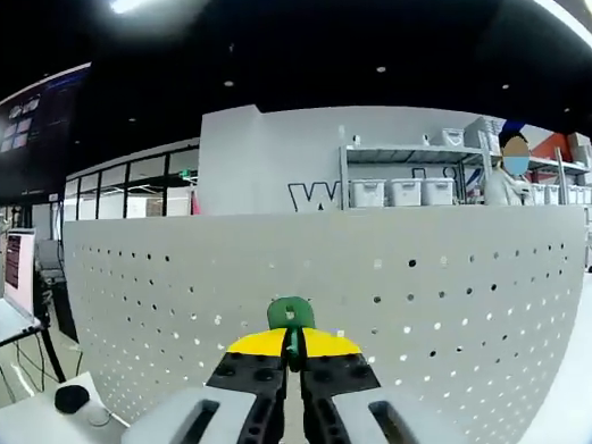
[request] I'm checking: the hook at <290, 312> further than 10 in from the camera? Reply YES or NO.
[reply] NO
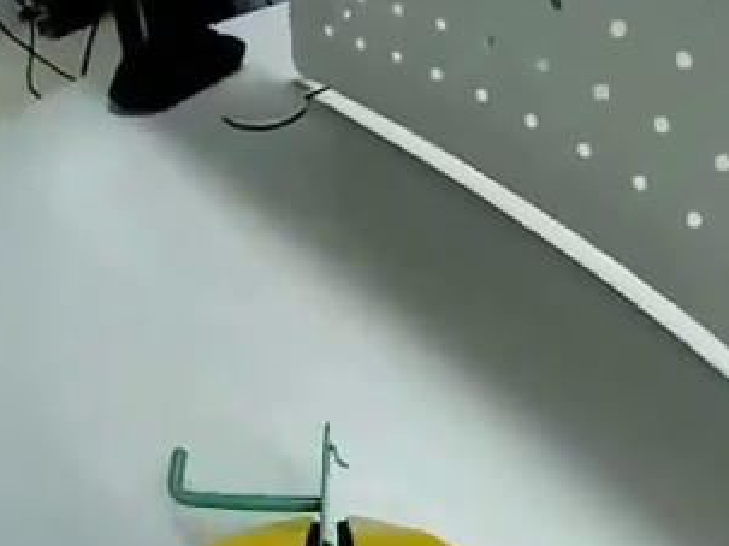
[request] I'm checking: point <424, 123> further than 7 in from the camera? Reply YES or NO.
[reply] YES
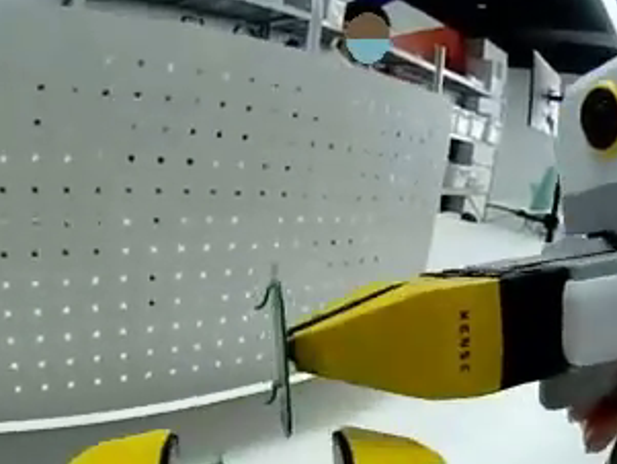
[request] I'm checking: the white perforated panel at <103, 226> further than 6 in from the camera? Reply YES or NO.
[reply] YES
